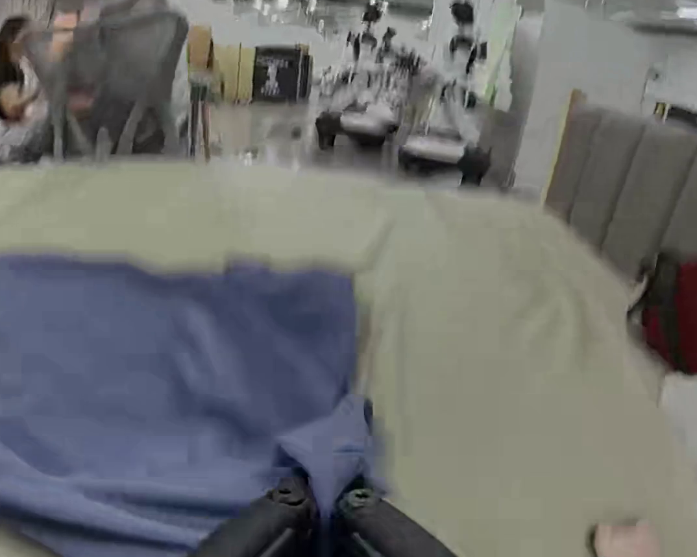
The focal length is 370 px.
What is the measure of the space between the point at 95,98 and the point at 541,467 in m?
1.319

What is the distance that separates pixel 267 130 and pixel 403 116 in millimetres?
1680

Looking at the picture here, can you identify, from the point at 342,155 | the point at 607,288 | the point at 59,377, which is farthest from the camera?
the point at 342,155

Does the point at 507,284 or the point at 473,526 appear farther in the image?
the point at 507,284

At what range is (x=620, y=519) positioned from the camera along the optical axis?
0.694 feet

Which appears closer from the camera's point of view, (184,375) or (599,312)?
(184,375)

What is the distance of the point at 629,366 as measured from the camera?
39.4 cm

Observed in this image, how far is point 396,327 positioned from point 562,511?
25.3 cm

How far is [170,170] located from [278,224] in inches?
18.05

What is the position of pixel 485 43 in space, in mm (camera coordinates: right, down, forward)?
(1012, -1756, 2285)

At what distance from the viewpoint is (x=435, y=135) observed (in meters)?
2.837

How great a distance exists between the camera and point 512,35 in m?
2.811

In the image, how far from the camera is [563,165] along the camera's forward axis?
35.15 inches

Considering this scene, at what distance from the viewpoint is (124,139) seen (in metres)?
1.020

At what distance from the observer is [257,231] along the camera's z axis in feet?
1.897

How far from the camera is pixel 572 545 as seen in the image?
19.7cm

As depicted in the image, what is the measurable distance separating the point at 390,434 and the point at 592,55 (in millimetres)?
3233

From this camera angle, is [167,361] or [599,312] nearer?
[167,361]

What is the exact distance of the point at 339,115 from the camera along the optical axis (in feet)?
11.141

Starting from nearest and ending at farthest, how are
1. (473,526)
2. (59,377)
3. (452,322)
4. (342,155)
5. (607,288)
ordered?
(473,526)
(59,377)
(452,322)
(607,288)
(342,155)

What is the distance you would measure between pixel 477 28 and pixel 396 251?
2745 millimetres

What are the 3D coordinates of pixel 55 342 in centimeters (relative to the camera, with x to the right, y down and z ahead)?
(-29.9, 5.9, 29.5)

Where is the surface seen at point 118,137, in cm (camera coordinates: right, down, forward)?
(-73.6, -47.4, 99.8)
